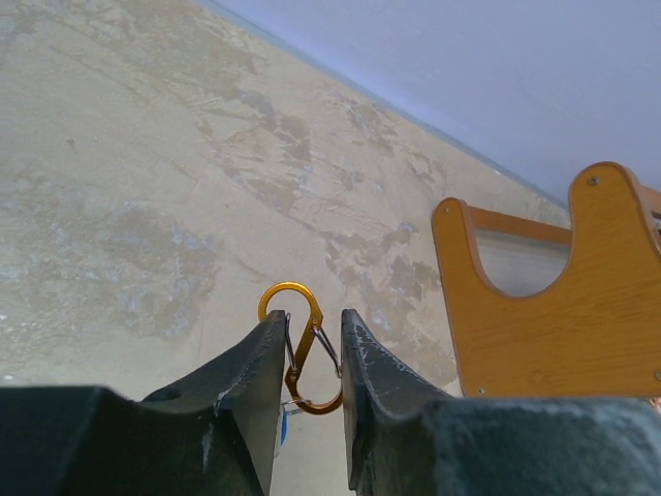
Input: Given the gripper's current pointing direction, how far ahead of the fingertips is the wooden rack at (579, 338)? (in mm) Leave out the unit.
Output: 54
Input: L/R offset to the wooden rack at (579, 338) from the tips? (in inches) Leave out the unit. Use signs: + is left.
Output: -6.8
